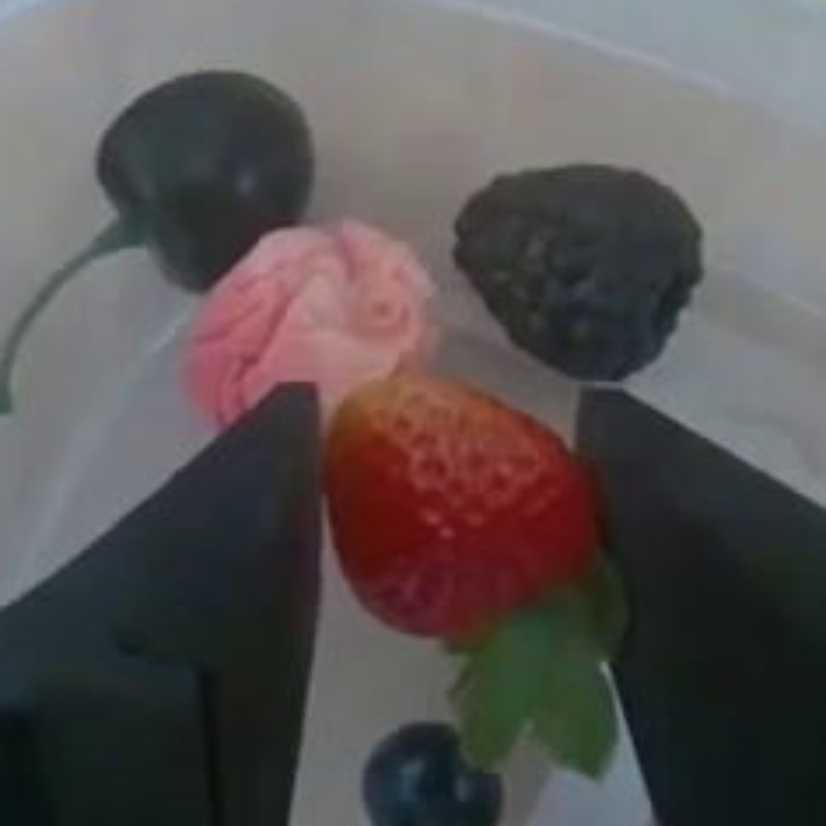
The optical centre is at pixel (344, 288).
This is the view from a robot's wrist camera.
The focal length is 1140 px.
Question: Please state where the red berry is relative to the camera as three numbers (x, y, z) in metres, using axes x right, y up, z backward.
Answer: (0.010, -0.020, -0.096)

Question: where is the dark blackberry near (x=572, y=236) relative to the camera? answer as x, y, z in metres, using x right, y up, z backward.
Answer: (0.024, 0.005, -0.118)

